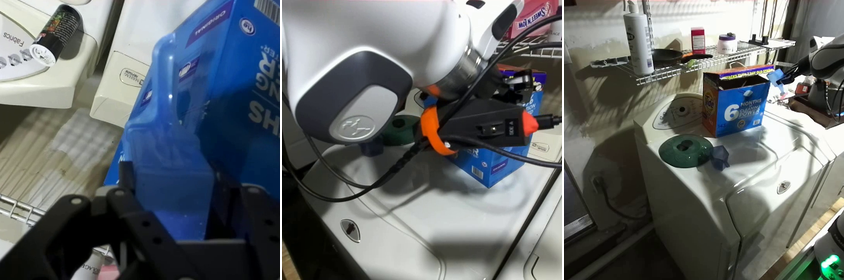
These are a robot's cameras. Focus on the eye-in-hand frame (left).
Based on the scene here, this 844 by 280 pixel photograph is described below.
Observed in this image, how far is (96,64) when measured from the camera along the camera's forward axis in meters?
0.517

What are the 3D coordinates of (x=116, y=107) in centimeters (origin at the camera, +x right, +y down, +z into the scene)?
(-4.2, -5.7, 49.3)

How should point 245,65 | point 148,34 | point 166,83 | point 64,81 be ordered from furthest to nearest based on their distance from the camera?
point 64,81
point 148,34
point 245,65
point 166,83

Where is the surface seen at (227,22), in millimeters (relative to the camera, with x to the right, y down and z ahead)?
(82, -111, 275)

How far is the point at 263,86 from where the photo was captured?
272 millimetres

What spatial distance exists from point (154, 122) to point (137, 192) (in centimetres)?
5.0

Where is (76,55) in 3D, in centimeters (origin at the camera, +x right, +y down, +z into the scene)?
(-10.5, -13.9, 46.3)

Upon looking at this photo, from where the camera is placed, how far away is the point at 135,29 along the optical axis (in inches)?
16.74

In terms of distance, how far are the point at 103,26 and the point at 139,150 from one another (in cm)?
33.2

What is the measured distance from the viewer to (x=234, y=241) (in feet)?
0.327

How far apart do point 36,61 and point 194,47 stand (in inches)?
10.80

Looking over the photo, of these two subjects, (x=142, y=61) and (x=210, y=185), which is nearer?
(x=210, y=185)

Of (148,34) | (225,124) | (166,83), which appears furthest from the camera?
(148,34)

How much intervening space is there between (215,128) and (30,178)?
1.939 ft

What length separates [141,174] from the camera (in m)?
0.157

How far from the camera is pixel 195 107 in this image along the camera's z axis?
0.247 metres

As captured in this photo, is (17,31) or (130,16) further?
(17,31)

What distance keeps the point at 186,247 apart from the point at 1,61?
1.516 ft

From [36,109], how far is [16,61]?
34.2cm

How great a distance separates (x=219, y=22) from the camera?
286 mm

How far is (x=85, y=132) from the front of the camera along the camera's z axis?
78.5 cm

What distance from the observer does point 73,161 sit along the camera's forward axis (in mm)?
747

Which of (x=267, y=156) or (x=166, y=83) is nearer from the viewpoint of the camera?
(x=166, y=83)
